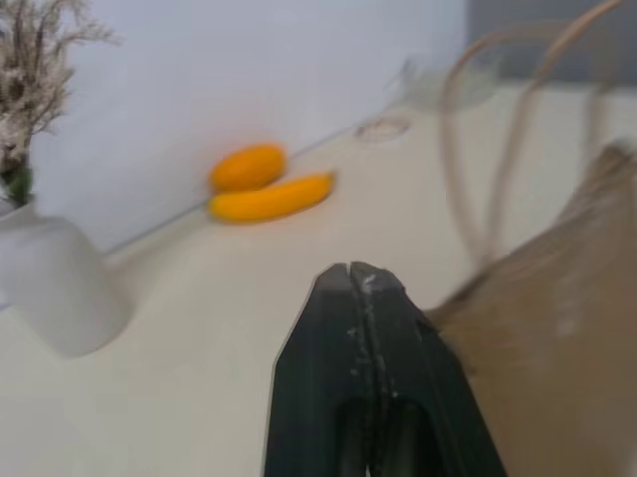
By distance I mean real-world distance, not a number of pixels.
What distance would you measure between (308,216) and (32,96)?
0.960 ft

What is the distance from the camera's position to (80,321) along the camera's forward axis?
0.342 meters

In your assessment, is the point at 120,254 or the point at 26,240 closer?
the point at 26,240

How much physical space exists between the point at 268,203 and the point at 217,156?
0.410ft

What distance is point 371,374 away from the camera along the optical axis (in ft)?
0.197

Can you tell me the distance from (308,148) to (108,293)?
39.0 cm

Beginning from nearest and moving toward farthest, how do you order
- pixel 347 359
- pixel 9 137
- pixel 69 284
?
pixel 347 359 < pixel 9 137 < pixel 69 284

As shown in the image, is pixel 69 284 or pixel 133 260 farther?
pixel 133 260

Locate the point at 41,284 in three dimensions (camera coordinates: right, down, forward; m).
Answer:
(-0.221, 0.035, 0.309)

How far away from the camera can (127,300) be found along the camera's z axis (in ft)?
1.356

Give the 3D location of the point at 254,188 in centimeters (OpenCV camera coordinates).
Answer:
(-9.0, -7.3, 54.8)

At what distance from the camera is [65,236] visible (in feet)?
1.078

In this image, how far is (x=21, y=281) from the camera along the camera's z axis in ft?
0.985

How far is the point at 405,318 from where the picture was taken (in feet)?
0.230

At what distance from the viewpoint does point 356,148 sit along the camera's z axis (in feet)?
2.032

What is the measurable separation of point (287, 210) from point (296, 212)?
1.2 centimetres

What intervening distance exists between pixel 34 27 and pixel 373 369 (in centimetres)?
33.8

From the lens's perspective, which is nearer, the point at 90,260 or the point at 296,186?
the point at 90,260

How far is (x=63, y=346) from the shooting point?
34.5 cm

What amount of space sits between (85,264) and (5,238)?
0.064 m

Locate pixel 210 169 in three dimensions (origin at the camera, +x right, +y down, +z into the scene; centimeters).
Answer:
(-15.1, -10.0, 54.9)

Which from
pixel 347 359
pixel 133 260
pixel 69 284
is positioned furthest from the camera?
pixel 133 260

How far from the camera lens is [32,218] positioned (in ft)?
1.012
